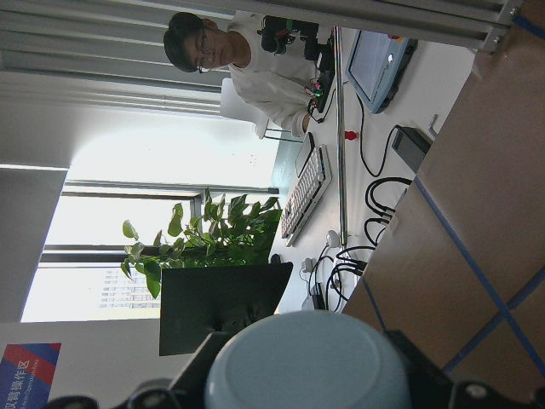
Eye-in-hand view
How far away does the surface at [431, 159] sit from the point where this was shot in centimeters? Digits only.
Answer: 57.4
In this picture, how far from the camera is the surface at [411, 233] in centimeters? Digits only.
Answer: 61.5
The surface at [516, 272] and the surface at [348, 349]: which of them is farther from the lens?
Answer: surface at [516, 272]
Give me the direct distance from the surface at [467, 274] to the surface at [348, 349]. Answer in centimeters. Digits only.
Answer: 44.0
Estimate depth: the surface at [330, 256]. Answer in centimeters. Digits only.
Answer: 109.0
